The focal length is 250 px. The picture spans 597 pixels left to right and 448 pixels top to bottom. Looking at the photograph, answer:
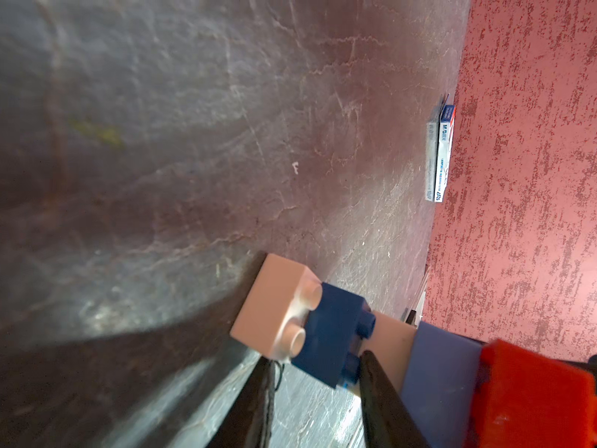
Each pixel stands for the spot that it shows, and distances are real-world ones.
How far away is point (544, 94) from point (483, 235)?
309mm

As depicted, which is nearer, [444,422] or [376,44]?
[444,422]

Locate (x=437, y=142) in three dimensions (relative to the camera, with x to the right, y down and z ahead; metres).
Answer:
(0.257, -0.140, 0.443)

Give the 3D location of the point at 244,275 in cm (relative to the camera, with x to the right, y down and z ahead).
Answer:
(-2.0, 1.8, 9.7)

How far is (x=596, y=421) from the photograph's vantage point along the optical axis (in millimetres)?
53

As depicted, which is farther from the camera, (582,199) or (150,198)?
(582,199)

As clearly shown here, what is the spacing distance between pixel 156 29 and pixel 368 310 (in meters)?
0.105

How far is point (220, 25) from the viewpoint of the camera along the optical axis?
0.071 m

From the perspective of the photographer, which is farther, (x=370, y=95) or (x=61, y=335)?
(x=370, y=95)

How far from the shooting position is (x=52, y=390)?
0.184ft

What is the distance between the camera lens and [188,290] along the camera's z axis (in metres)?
0.078

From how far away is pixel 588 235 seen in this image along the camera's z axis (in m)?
0.495

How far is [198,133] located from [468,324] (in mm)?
836

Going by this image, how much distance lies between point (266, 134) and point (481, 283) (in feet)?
2.480

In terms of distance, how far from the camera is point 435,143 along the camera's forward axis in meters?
0.420

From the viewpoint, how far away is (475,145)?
0.579 metres

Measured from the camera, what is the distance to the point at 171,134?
66 millimetres
